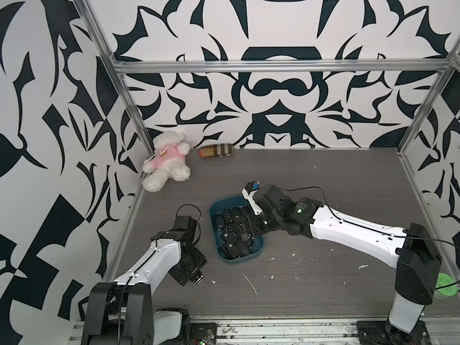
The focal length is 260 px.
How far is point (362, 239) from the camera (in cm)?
50.7
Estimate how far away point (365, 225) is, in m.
0.52
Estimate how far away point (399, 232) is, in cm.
49.1
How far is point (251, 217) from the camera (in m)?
0.71
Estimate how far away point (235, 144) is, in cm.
123.7
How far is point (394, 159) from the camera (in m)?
1.23
